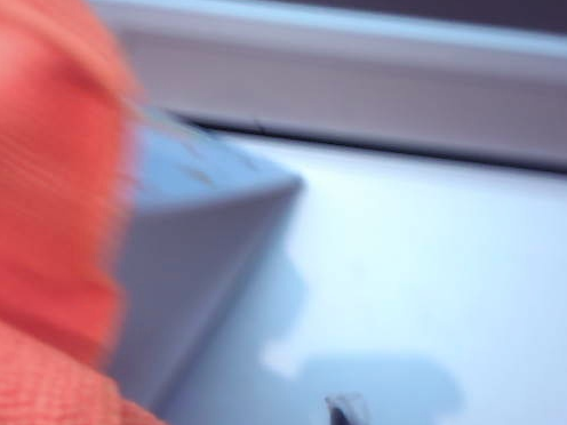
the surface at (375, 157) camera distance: 0.374 m
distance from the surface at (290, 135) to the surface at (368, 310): 0.141 m
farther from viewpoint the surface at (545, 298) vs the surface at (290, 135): The surface at (290, 135)
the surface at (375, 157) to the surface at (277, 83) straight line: 0.098 m
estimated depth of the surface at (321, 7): 0.431 m
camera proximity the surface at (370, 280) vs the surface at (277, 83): The surface at (370, 280)
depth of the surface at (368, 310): 0.312 m
